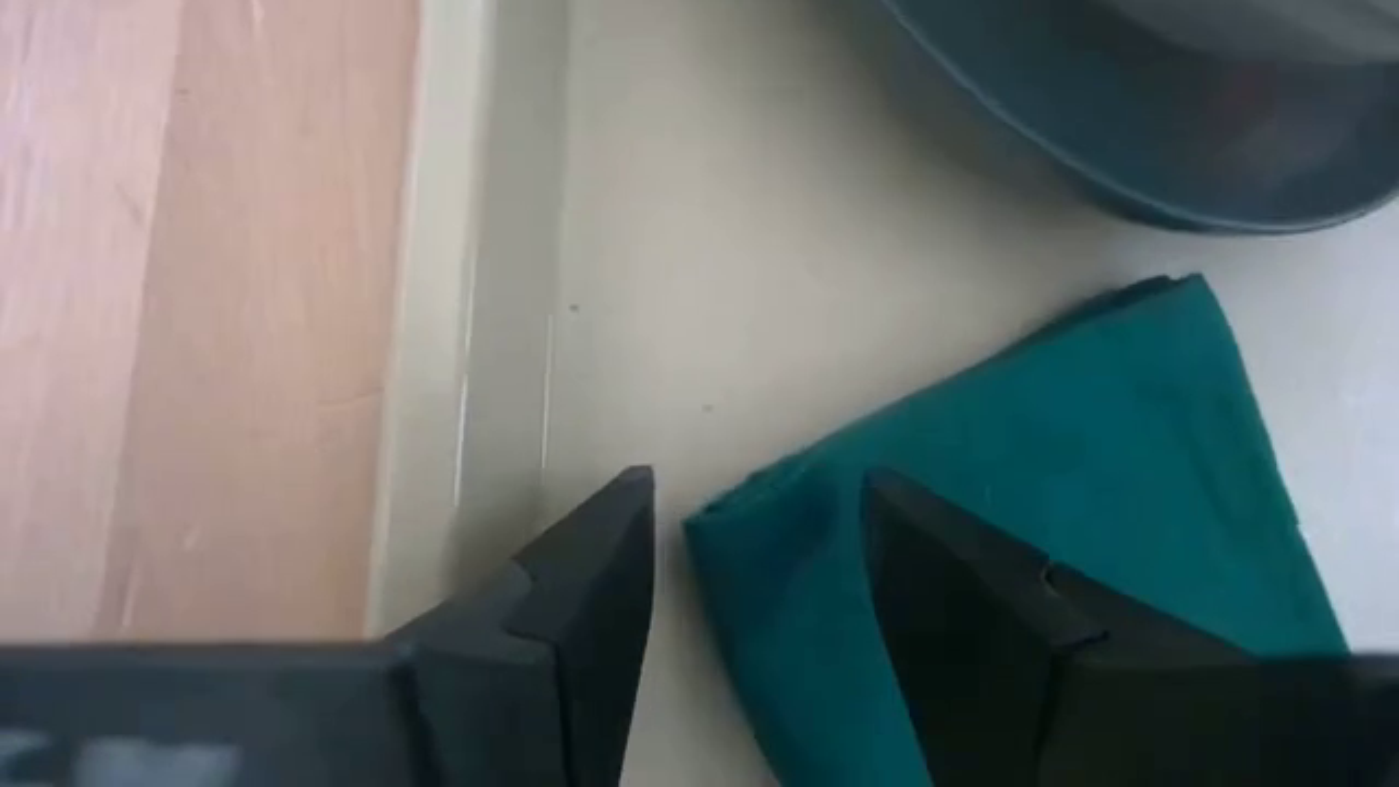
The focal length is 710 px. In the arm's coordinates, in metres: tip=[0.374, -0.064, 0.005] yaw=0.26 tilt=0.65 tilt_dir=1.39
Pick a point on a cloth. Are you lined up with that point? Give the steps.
Cloth: pixel (1089, 438)
Going straight down, the gripper lands at: (750, 510)
Offset right in the image ≈ 0.067 m
Offset up in the image ≈ 0.014 m
Image right, in the arm's axes = (cos(yaw), sin(yaw)) = (cos(0.26), sin(0.26)) = (0.966, 0.257)
Image up, in the arm's axes = (-sin(yaw), cos(yaw)) = (-0.257, 0.966)
Move = offset right * image right + offset up * image up = 0.067 * (0.966, 0.257) + 0.014 * (-0.257, 0.966) = (0.061, 0.031) m
New position = tip + move = (0.374, -0.064) + (0.061, 0.031) = (0.435, -0.033) m
Distance to move = sqrt(0.061^2 + 0.031^2) = 0.068 m
Lined up (within 0.02 m)? 0.068 >= 0.02, so no
